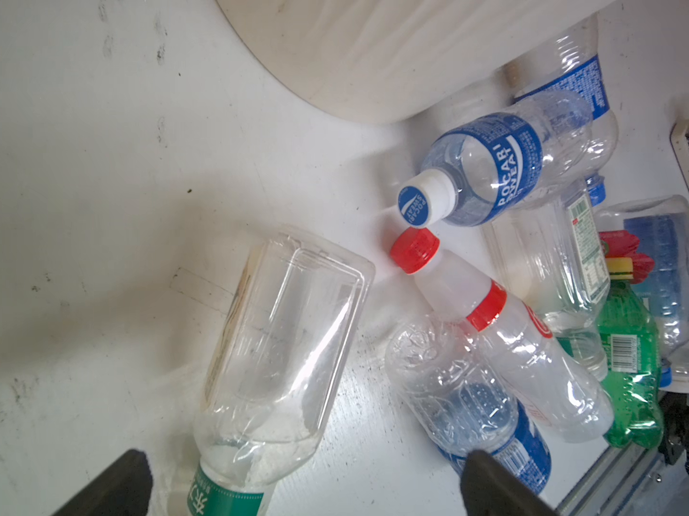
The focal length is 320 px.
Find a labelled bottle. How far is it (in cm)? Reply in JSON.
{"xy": [495, 162], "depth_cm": 19.0}
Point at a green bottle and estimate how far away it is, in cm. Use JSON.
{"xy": [629, 333], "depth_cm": 27.9}
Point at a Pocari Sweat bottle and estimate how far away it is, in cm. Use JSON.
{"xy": [562, 64], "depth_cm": 24.9}
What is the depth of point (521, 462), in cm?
19.7
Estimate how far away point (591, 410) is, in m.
0.229
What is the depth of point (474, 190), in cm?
19.9
